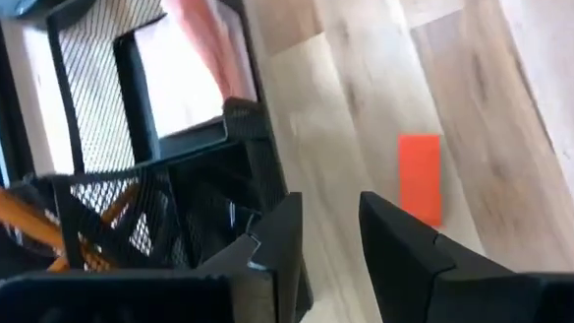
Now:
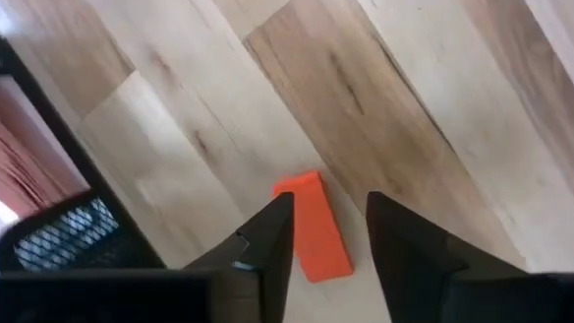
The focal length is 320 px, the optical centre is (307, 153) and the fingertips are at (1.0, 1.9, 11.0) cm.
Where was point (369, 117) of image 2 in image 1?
[489, 106]
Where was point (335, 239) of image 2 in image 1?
[434, 192]
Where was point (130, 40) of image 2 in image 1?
[326, 11]
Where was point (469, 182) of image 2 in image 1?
[560, 178]
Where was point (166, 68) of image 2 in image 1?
[346, 36]
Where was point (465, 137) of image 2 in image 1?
[565, 142]
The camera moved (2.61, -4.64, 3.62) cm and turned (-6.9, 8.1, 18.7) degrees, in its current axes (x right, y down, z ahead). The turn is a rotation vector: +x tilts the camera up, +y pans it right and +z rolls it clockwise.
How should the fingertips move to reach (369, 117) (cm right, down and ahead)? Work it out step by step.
Match in image 1: (489, 106)
Lens distortion: small
Without the rotation = (489, 106) rotated by (6.9, -8.1, -18.7) degrees = (410, 23)
Disparity in y = 23 - 117 = -94 px
Pixels from centre = 23 - 153 = -130 px
Depth = (focal length * move down - pixels from centre * move ahead) / disparity = (320 * (-4.64) - (-130) * 3.62) / (-94) = (-1484.8 - (-470.6)) / (-94) = -1014.2 / (-94) = 10.8 cm
Right of the camera = (x - centre x) * depth / focal length = (369 - 307) * 10.8 / 320 = 2.1 cm
Down from the camera = (y - centre y) * depth / focal length = (117 - 153) * 10.8 / 320 = -1.2 cm
Offset = (right, down, depth) - fingertips = (2.1, -1.2, 10.8) - (1.0, 1.9, 11.0) = (1.1, -3.1, -0.2) cm
Between the fingers? no
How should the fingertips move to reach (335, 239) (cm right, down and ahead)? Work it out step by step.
Match in image 1: (434, 192)
Lens distortion: small
Without the rotation = (434, 192) rotated by (6.9, -8.1, -18.7) degrees = (384, 119)
Disparity in y = 119 - 239 = -120 px
Pixels from centre = 119 - 153 = -34 px
Depth = (focal length * move down - pixels from centre * move ahead) / disparity = (320 * (-4.64) - (-34) * 3.62) / (-120) = (-1484.8 - (-123.08)) / (-120) = -1361.72 / (-120) = 11.3 cm
Right of the camera = (x - centre x) * depth / focal length = (335 - 307) * 11.3 / 320 = 1.0 cm
Down from the camera = (y - centre y) * depth / focal length = (239 - 153) * 11.3 / 320 = 3.0 cm
Offset = (right, down, depth) - fingertips = (1.0, 3.0, 11.3) - (1.0, 1.9, 11.0) = (0.0, 1.1, 0.3) cm
Between the fingers? maybe
